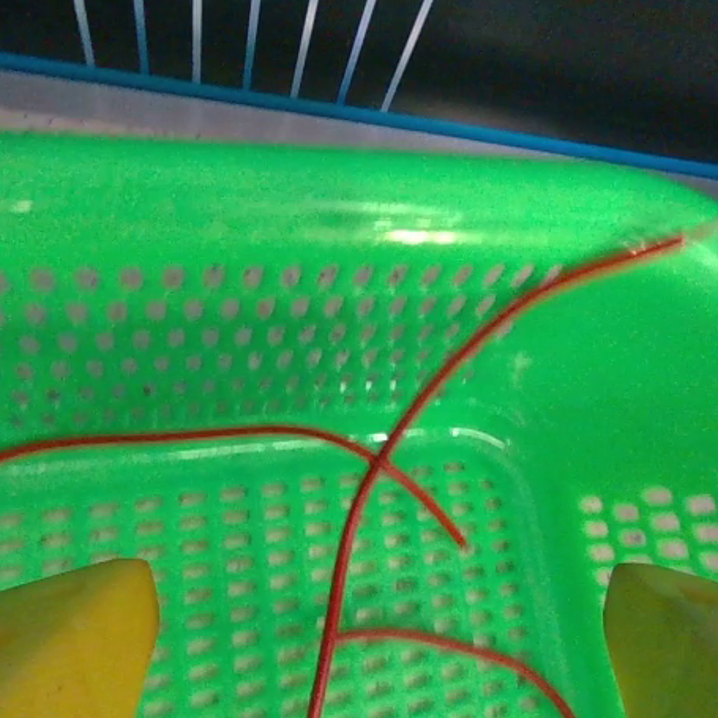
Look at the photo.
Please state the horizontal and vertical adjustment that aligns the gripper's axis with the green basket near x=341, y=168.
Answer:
The alignment correction needed for the green basket near x=341, y=168 in the tool frame is 0.007 m left and 0.055 m up.
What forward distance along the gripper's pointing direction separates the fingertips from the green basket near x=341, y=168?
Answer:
The gripper's remaining advance to be level with the green basket near x=341, y=168 is 0.045 m.
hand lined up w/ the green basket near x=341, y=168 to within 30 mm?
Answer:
No
